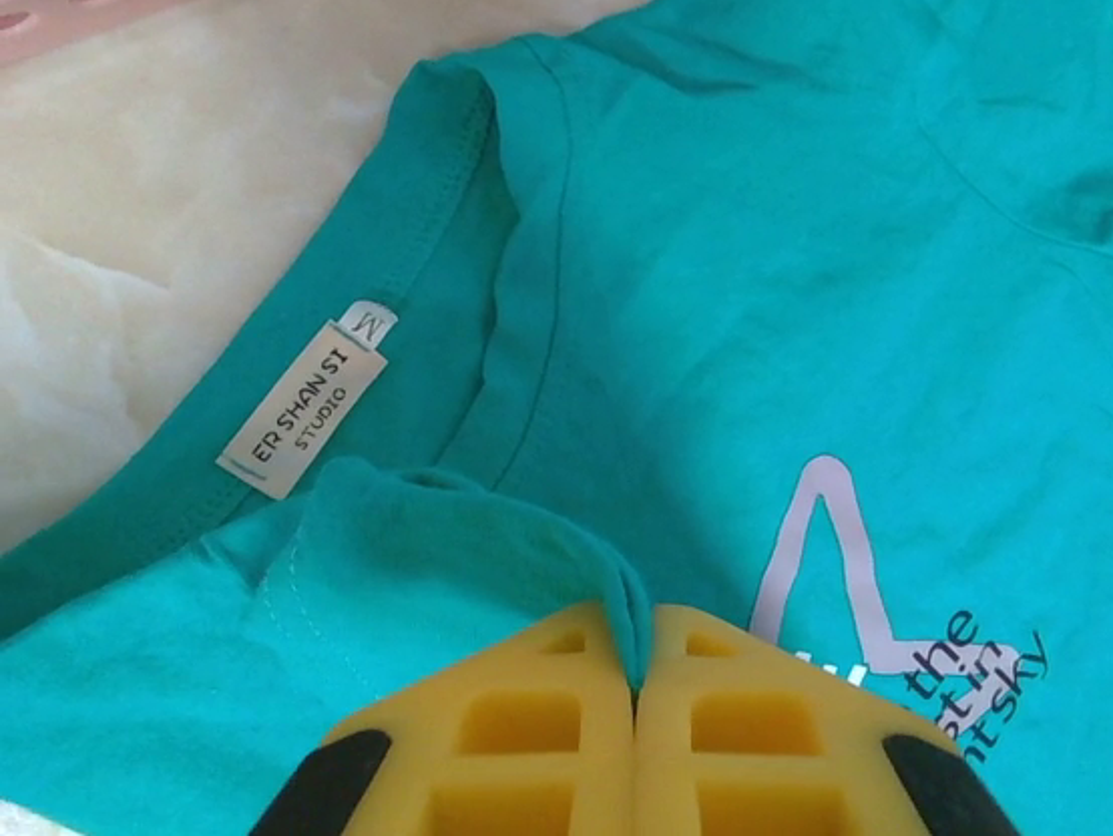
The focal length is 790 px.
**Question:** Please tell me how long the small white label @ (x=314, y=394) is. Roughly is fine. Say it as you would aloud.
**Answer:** five centimetres

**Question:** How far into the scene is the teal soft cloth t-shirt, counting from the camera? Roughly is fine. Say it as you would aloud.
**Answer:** twenty-three centimetres

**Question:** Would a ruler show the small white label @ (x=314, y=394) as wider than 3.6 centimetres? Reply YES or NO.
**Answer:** NO

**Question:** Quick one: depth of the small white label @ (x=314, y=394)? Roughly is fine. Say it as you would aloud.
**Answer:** eighteen centimetres

